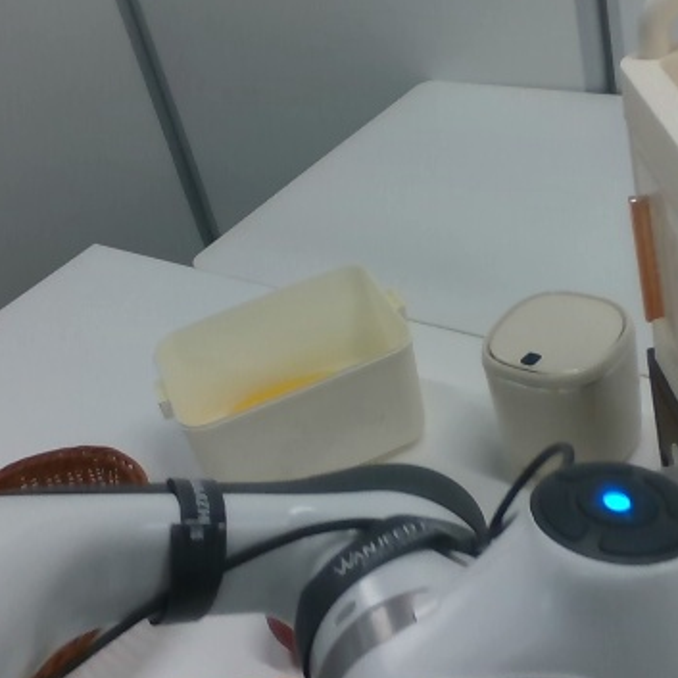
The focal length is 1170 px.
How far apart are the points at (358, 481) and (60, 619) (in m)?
0.149
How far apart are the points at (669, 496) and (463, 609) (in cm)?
9.4
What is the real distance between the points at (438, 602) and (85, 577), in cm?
14.6
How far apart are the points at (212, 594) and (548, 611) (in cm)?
16.4
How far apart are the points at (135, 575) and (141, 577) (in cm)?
0.3
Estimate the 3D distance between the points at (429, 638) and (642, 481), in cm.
10.8
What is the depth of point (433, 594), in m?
0.471
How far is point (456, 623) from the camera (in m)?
0.453
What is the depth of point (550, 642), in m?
0.443
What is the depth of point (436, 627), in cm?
45.8
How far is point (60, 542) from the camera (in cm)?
46.5
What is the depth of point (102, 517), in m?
0.489
